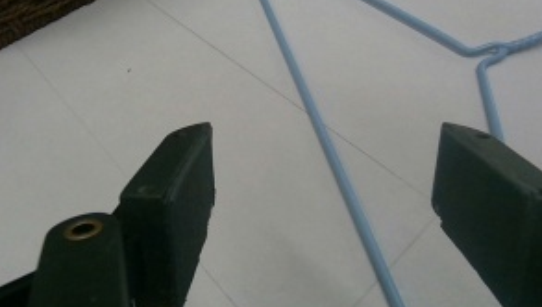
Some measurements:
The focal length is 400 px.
Between the spot at pixel 34,191 and the spot at pixel 185,202, what's the distance?
(1) 17 centimetres
(2) 10 centimetres
(3) 5 centimetres
1

Guess how far the spot at pixel 372,2 is from the lens.
(1) 96 centimetres
(2) 27 centimetres
(3) 41 centimetres
(4) 63 centimetres
2

What's the camera depth reading for the spot at pixel 409,221?
(1) 53 centimetres
(2) 18 centimetres
(3) 30 centimetres
(4) 91 centimetres
2

